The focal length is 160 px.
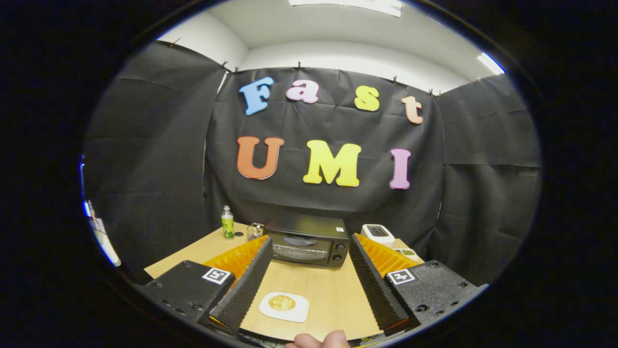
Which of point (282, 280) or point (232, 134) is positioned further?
point (232, 134)

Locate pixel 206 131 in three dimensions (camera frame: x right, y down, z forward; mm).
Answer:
(-756, -397, 888)

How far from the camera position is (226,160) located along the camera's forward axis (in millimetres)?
929

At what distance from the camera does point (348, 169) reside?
95.6 centimetres

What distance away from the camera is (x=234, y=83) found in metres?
0.94

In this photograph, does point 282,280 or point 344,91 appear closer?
point 282,280

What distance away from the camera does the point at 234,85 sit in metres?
0.94

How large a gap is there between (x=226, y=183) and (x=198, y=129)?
0.48 m

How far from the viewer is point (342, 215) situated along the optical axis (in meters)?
0.93

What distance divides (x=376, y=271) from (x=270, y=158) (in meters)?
0.96

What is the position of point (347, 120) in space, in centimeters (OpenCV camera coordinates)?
(23.4, -46.2, 97.9)

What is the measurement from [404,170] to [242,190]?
107.0 cm

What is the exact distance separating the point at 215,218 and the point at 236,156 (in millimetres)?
540

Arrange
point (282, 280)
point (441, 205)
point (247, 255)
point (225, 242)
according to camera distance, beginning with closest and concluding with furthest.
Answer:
point (247, 255) → point (282, 280) → point (225, 242) → point (441, 205)

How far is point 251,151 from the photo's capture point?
953 millimetres

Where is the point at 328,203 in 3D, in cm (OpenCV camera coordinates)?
(9.2, 15.9, 93.3)

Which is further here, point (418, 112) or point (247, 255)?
point (418, 112)

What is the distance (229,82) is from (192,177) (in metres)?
0.92

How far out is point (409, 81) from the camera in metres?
0.96

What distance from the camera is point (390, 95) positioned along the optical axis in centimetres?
97.0

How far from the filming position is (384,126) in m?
0.97

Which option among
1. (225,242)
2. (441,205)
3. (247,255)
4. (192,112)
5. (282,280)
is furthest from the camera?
(441,205)

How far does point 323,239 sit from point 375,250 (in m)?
0.46
